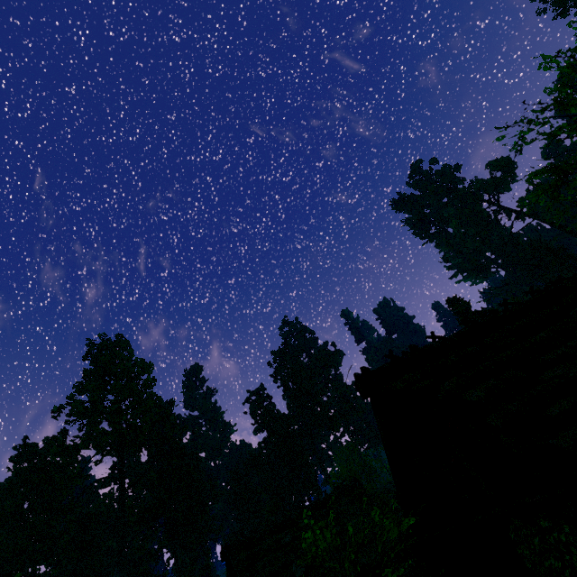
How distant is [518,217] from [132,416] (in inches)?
3475

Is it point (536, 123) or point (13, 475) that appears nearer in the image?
point (536, 123)

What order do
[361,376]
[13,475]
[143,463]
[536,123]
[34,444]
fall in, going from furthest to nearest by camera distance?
1. [143,463]
2. [34,444]
3. [13,475]
4. [536,123]
5. [361,376]

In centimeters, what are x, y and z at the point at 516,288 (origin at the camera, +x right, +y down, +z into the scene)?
(5814, 12, 7369)

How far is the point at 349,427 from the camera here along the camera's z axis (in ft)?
237

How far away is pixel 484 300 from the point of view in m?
77.1

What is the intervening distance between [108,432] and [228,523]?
4438 cm

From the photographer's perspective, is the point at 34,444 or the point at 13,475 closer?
the point at 13,475

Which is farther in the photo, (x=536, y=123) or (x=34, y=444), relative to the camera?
(x=34, y=444)

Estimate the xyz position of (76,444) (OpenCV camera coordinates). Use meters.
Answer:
(-33.37, 24.44, 45.34)

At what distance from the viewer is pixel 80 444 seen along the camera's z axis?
4488 cm

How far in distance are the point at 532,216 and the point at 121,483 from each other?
305ft

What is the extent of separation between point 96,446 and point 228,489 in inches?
1747

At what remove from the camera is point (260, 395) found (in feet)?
219

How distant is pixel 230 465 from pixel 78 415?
1727 inches

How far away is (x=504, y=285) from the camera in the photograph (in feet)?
242

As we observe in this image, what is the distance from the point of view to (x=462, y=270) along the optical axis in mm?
76500

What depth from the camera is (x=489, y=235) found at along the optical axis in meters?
73.3

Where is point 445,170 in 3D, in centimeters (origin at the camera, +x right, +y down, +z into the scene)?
(4172, -3120, 7650)

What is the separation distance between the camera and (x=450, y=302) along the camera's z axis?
4747 cm

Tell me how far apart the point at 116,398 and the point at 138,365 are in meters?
7.36

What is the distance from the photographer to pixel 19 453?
48.5 m

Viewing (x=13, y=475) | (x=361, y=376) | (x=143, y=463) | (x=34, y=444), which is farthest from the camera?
(x=143, y=463)
